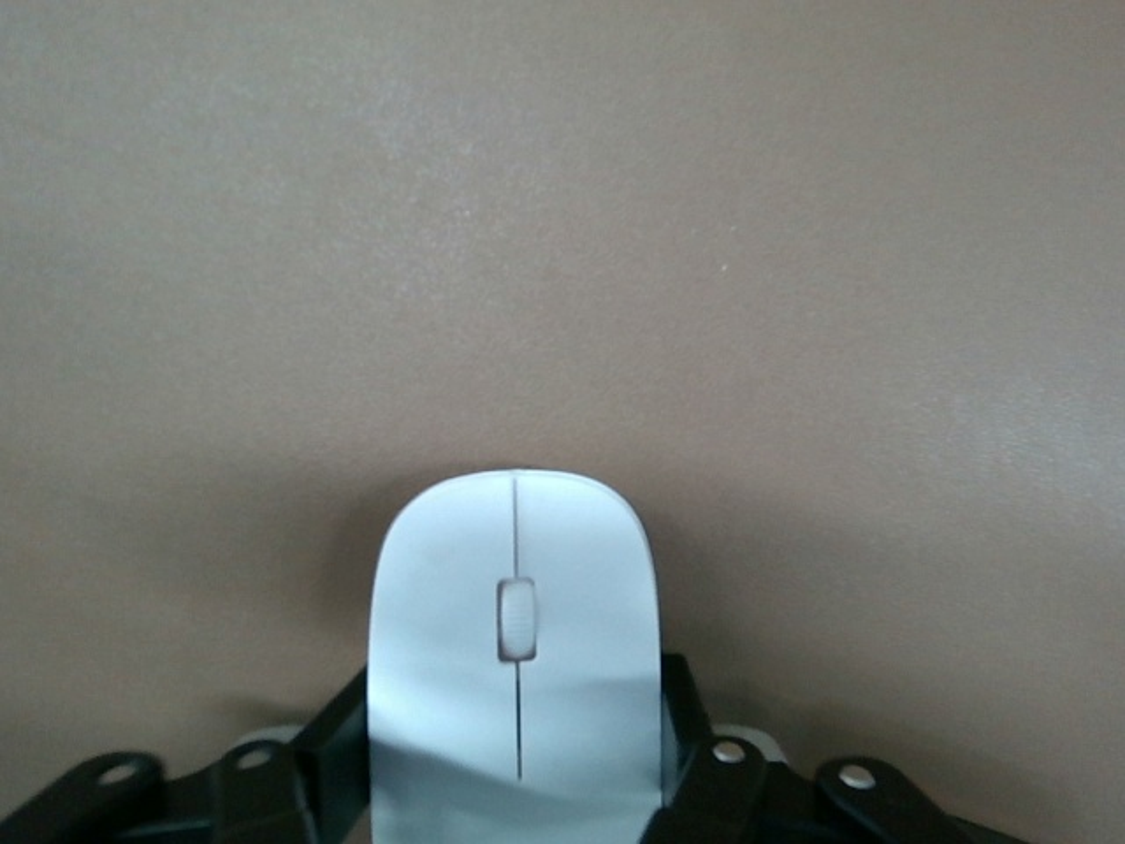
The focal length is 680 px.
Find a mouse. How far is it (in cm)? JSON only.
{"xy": [514, 646], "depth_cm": 13.5}
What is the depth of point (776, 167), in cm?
15.1
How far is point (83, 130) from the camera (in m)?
0.13
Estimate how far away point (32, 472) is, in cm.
13.9
